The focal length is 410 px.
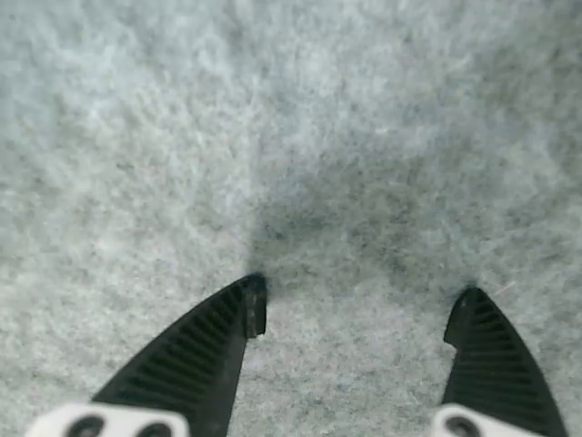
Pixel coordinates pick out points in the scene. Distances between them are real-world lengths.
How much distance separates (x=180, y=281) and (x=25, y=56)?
0.068 metres

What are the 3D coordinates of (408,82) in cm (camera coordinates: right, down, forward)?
(2.7, -3.0, 9.3)

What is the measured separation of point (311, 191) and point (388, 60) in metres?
0.036

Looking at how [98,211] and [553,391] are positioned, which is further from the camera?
[553,391]

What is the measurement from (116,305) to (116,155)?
49 mm

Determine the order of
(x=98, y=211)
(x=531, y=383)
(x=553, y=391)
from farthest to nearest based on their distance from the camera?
(x=553, y=391)
(x=98, y=211)
(x=531, y=383)

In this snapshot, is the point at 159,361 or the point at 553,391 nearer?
the point at 159,361

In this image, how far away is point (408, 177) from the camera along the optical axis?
103mm

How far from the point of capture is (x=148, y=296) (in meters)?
0.125

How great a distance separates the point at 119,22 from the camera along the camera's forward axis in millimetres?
90

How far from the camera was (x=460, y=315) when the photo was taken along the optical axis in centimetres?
10.8

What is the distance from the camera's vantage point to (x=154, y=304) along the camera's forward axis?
12.6 cm

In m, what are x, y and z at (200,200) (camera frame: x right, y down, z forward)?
(-0.023, -0.004, 0.109)

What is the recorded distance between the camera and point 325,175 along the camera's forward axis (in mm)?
104

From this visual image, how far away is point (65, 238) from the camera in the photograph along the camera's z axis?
0.117 m

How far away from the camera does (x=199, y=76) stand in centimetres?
9.5

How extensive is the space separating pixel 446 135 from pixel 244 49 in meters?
0.051

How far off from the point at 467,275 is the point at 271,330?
0.060 meters

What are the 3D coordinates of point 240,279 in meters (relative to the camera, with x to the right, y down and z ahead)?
(-0.013, 0.019, 0.117)

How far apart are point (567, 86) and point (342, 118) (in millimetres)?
50

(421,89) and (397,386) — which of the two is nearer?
(421,89)

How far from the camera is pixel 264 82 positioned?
0.095m

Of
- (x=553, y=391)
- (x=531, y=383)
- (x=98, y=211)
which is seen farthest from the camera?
(x=553, y=391)
